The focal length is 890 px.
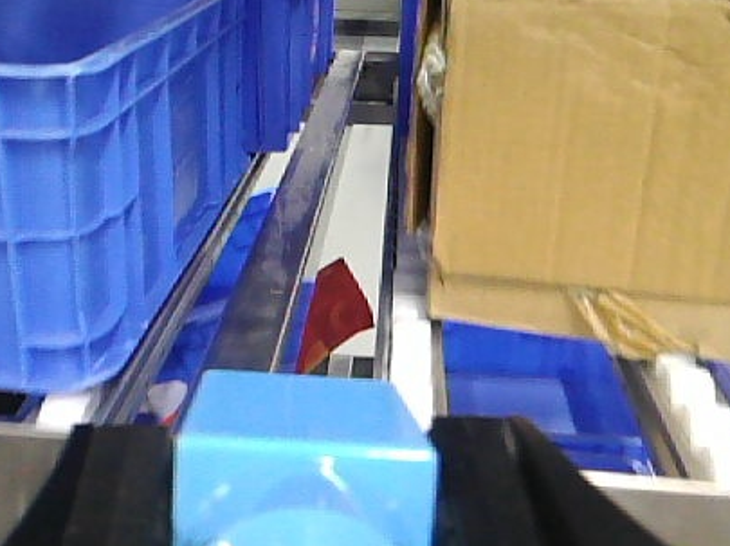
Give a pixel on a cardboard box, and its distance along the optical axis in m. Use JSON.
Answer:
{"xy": [637, 148], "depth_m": 0.464}

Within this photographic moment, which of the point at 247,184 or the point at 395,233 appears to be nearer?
the point at 395,233

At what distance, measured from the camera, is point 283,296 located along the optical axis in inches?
19.47

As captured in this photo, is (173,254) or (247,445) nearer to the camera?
(247,445)

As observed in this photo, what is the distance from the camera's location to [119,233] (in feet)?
1.439

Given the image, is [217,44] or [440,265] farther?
[217,44]

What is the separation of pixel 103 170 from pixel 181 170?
0.145m

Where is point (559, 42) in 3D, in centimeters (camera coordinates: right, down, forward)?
(9.5, -11.4, 45.1)

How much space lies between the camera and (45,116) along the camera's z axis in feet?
1.246

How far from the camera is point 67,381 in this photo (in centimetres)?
43.2

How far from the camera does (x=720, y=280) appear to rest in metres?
0.483

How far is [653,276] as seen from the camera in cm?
48.8

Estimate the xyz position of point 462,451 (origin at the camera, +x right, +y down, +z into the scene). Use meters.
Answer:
(0.011, 0.021, 0.110)

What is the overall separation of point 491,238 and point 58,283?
0.228 m

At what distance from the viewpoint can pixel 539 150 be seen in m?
0.472

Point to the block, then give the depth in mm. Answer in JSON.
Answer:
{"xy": [300, 456], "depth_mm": 99}

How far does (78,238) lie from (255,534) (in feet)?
1.127

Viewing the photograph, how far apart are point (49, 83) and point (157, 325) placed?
18.9 cm

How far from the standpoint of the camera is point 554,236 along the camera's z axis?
19.23 inches
